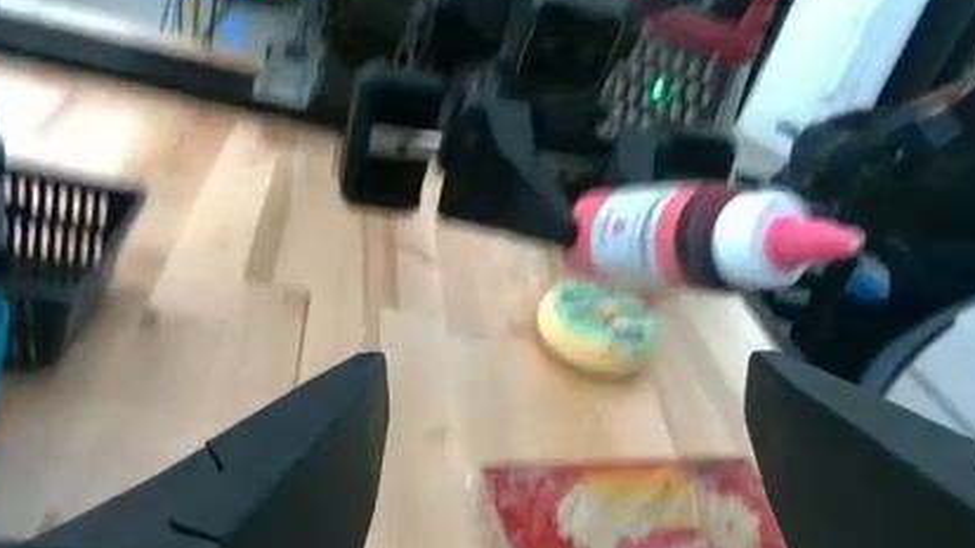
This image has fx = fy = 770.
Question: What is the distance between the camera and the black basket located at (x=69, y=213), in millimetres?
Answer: 415 millimetres

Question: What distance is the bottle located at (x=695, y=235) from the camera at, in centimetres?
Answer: 22.8 centimetres

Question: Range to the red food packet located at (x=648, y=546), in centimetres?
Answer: 35.1 centimetres

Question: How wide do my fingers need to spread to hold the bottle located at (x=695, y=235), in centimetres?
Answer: 3.2 centimetres

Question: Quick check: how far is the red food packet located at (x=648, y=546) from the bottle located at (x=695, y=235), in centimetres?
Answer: 18.8 centimetres

